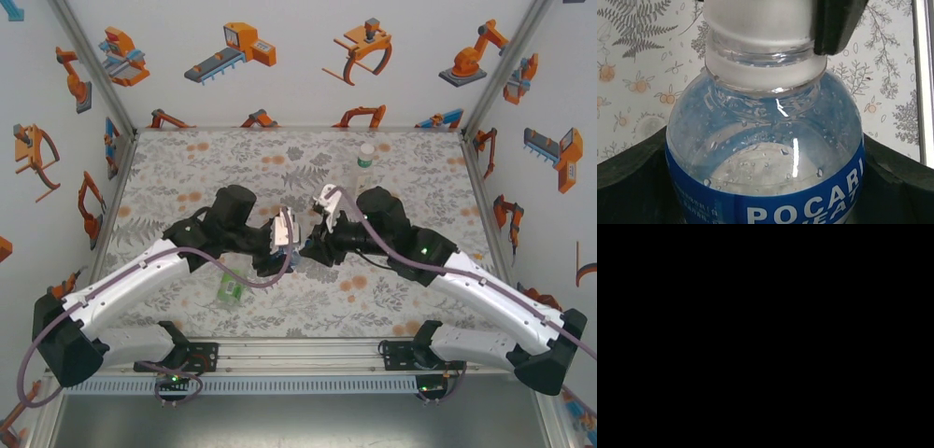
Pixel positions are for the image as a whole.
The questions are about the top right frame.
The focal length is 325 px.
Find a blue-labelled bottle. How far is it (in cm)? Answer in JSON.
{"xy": [764, 188], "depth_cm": 7.6}
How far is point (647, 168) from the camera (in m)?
0.084
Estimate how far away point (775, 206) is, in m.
0.076
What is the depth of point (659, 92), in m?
0.352
